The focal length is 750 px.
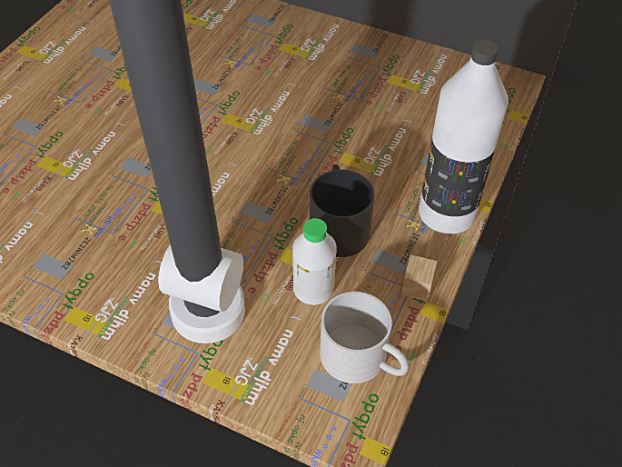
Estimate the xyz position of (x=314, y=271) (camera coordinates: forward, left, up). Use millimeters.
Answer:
(986, -5, -50)

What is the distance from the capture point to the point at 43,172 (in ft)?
3.940

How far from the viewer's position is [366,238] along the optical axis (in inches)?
43.25

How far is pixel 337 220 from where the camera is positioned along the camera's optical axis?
1.036m

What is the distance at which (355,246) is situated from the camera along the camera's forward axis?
1.090m

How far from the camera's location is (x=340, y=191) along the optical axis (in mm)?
1120

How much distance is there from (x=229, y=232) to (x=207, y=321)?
18.3 centimetres

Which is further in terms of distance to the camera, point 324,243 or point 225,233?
point 225,233

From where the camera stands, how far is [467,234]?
1131 millimetres

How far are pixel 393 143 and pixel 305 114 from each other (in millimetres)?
163

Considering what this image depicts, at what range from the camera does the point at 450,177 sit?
3.412 ft

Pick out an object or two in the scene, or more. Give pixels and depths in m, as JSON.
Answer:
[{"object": "bottle", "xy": [463, 142], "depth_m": 0.984}, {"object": "mug", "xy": [343, 201], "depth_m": 1.137}]

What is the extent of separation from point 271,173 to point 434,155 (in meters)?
0.289

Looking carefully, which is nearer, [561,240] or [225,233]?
[225,233]

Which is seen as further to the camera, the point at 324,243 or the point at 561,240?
the point at 561,240

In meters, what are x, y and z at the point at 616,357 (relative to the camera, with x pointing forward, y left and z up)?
(2.003, -0.809, -0.329)

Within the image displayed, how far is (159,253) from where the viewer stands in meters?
1.102

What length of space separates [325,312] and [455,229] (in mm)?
285
